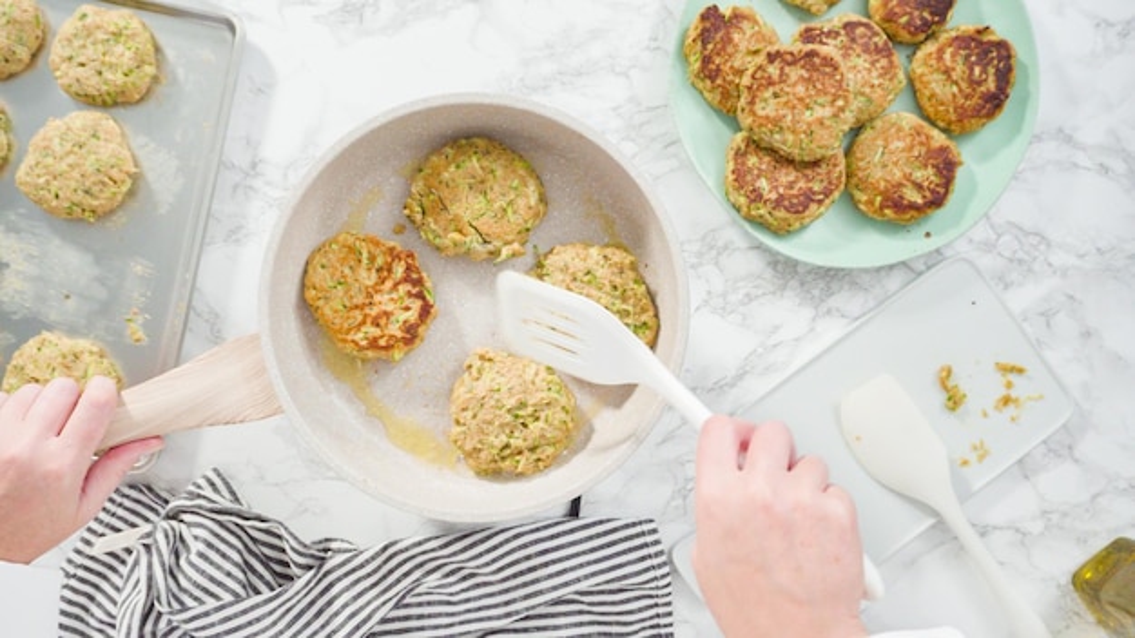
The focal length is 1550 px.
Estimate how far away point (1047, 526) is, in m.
1.119
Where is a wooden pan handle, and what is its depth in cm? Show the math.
Pixel: (198, 394)
Endpoints: (104, 435), (267, 370)
Size in the image = sqrt((267 - 104)^2 + (435 - 370)^2) = 175 px
True size ≈ 11.1 cm
Depth = focal length * true size / size in the image = 1550 * 11.1 / 175 = 98.3 cm
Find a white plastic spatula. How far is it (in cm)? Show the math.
Pixel: (599, 354)
Endpoints: (497, 278), (882, 579)
Size in the image = sqrt((882 - 497)^2 + (579 - 278)^2) = 489 px
True size ≈ 30.1 cm
Depth = focal length * true size / size in the image = 1550 * 30.1 / 489 = 95.4 cm
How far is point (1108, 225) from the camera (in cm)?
112.0
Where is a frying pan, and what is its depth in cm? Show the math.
Pixel: (417, 388)
Endpoints: (107, 437), (651, 198)
Size in the image = sqrt((651 - 107)^2 + (437 - 198)^2) = 594 px
True size ≈ 38.9 cm
Depth = focal length * true size / size in the image = 1550 * 38.9 / 594 = 101.5 cm
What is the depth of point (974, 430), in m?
1.096
